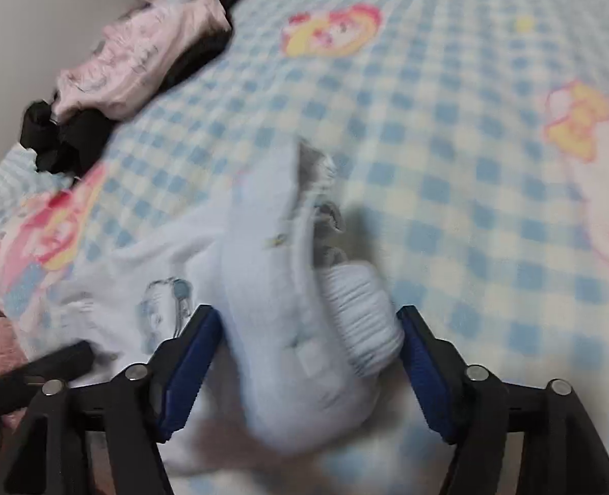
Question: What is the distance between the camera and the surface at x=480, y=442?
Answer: 5.1 cm

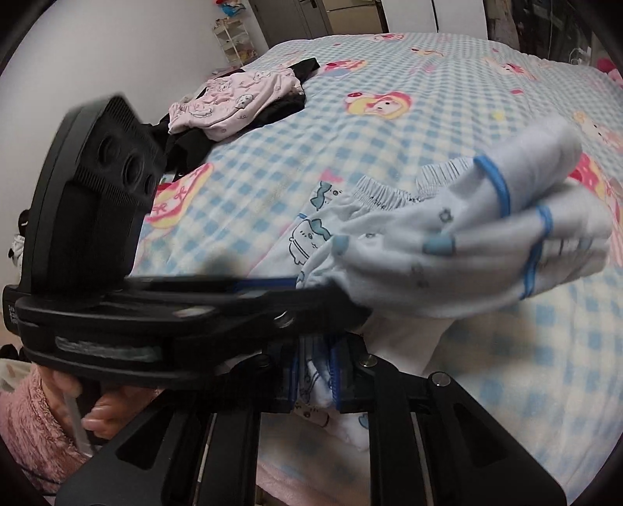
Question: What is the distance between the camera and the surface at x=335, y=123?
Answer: 27.1 cm

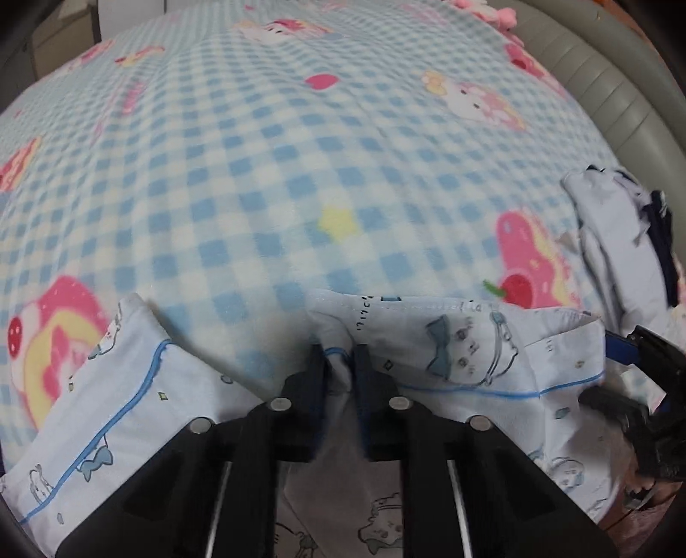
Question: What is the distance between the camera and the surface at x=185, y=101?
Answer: 17.1 cm

